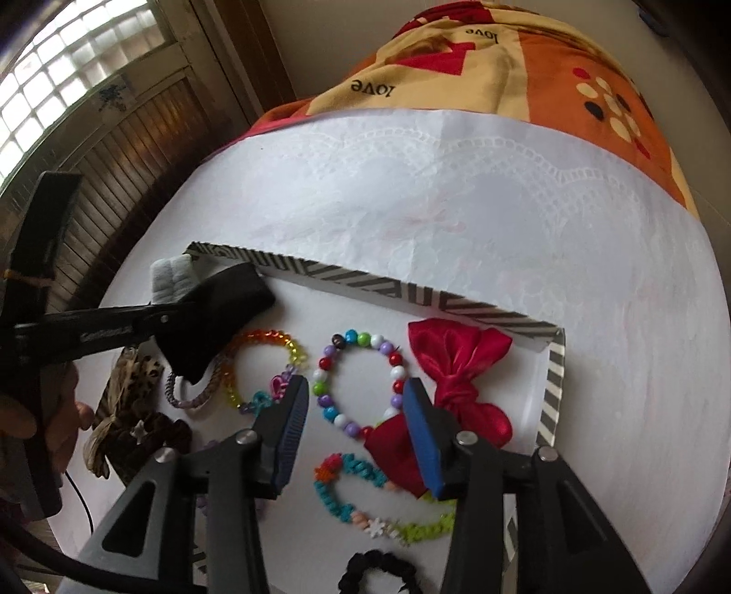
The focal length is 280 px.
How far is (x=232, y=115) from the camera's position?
0.50 metres

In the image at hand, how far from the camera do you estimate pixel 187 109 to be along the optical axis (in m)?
0.40

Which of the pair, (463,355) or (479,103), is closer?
(463,355)

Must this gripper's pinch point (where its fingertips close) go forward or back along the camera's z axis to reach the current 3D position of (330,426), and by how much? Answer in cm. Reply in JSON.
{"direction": "forward", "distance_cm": 3.9}

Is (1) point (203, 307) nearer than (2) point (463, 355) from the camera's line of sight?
No

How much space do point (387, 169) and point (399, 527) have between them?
27.3 centimetres

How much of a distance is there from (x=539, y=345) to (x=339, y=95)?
0.34 m

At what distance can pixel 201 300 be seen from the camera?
19.6 cm

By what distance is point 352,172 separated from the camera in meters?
0.24

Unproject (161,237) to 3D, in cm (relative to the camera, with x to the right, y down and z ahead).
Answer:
(-28.8, -11.2, 33.9)

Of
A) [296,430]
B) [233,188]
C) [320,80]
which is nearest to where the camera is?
[296,430]

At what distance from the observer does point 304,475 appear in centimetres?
15.5

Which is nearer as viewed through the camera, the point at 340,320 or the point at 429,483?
the point at 429,483

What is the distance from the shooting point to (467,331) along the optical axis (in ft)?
0.54

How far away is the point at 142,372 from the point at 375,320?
0.723 feet

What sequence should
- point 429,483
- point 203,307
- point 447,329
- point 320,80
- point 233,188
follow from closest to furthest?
point 429,483 < point 447,329 < point 203,307 < point 233,188 < point 320,80

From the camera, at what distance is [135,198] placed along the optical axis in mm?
396

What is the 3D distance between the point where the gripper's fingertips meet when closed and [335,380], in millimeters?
56

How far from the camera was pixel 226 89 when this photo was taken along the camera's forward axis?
0.44m

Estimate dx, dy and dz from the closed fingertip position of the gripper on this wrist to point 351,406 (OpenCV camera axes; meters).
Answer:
(-0.002, 0.024, 0.043)

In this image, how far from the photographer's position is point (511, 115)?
186 millimetres

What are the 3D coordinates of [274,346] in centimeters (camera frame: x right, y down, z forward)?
(-6.0, 2.6, 20.6)

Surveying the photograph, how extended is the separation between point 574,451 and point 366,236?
9.03 inches

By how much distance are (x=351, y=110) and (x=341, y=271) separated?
0.21 m

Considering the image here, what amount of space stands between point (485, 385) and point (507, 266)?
0.302ft

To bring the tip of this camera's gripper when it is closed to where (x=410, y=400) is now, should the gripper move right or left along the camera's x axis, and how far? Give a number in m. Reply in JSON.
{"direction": "right", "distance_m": 0.022}

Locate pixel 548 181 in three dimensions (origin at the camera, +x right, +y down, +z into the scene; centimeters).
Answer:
(16.4, -11.0, 17.4)
